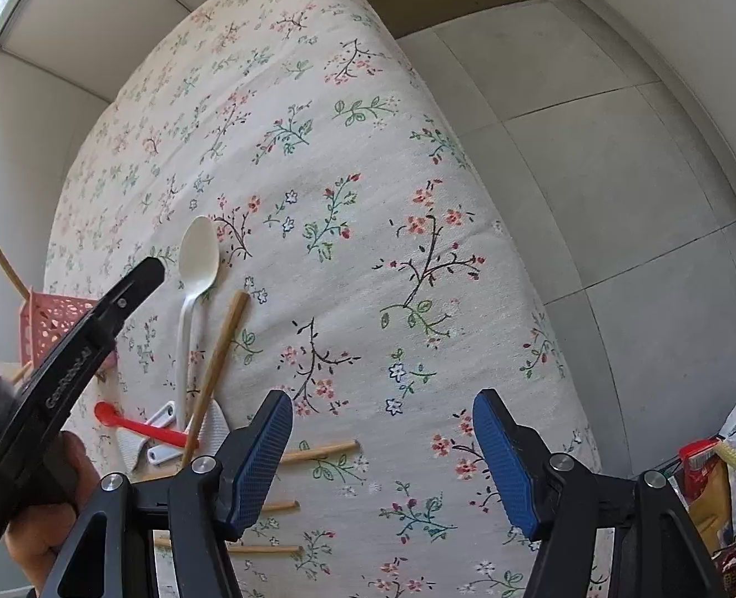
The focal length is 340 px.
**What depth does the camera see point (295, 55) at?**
232 mm

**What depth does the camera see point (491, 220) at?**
177 mm

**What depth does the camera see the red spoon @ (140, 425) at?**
242 mm

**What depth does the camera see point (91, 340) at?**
102 mm

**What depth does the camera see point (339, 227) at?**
191 mm

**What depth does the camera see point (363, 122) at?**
194 mm

